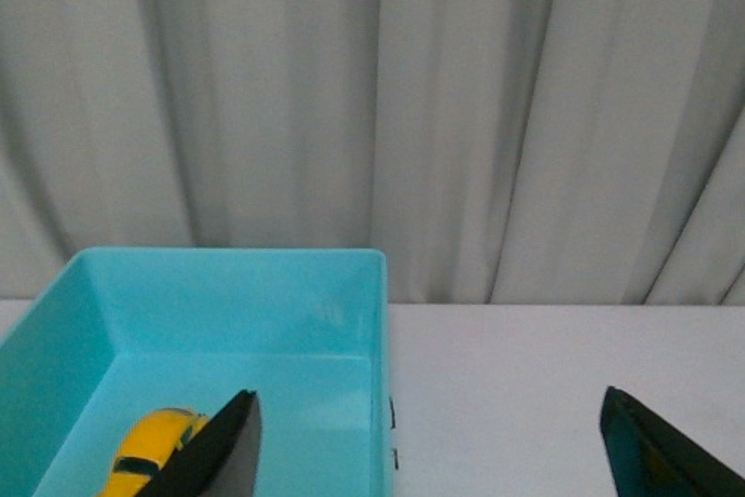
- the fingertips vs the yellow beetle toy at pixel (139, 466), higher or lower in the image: Higher
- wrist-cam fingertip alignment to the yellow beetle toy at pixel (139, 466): Left: 14.6 cm, down: 21.1 cm
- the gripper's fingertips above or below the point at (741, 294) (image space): Below
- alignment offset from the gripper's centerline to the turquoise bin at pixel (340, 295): Left: 3.0 cm, down: 18.9 cm
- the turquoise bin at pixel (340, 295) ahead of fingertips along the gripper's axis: 32.9 cm
